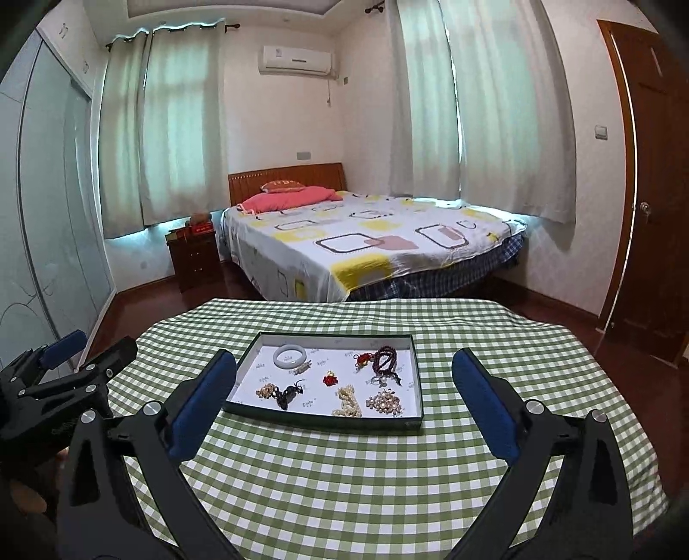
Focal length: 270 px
depth to the spot at <346, 353> ... 53.5 cm.
the spot at <423, 387> depth estimate ... 43.0 cm.
the spot at <423, 441> depth from viewpoint ... 32.4 cm.
the spot at <251, 370> depth (from camera) ... 49.3 cm.
the spot at <182, 377> depth (from camera) ... 46.2 cm.
